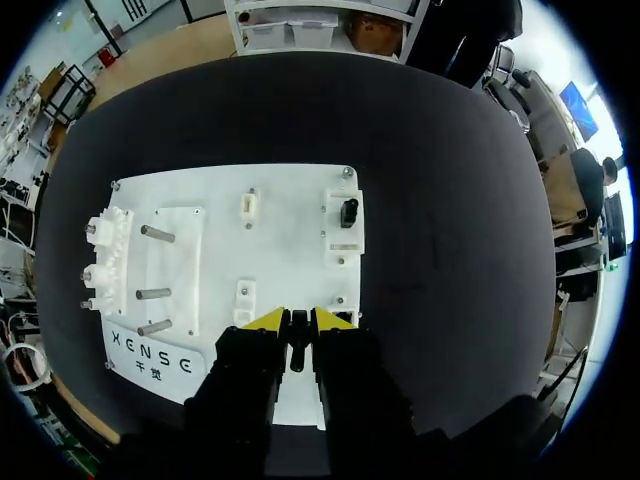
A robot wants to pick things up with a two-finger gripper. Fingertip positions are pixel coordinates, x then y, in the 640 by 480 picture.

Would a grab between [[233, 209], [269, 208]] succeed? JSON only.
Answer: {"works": true}

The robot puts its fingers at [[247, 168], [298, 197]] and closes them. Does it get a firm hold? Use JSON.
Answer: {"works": false, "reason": "misses"}

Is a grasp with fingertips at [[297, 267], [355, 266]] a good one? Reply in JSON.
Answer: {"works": false, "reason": "misses"}

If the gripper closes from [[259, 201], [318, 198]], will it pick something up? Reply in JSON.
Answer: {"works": false, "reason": "misses"}

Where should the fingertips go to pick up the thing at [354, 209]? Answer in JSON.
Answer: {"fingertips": [[316, 217], [370, 221]]}

